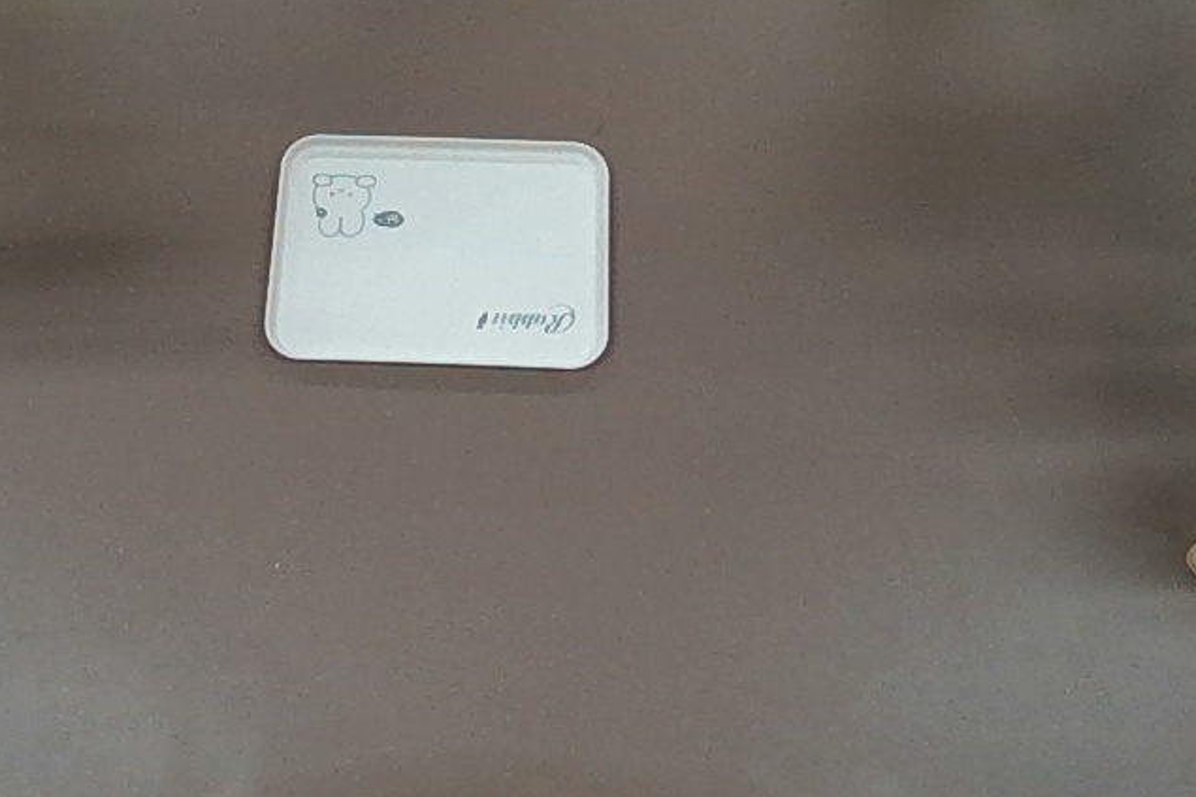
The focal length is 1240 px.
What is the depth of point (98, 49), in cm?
122.3
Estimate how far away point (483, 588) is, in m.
1.031
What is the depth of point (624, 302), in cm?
111.5
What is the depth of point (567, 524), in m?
1.051
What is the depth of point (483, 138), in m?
1.175
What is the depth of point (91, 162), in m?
1.181
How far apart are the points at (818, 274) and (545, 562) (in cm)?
35.9
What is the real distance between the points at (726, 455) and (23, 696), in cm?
61.7
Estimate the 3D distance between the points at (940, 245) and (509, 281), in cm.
39.4
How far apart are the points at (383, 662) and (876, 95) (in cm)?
69.3
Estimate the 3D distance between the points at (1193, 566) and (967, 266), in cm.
30.4
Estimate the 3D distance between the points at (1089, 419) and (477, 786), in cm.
60.9
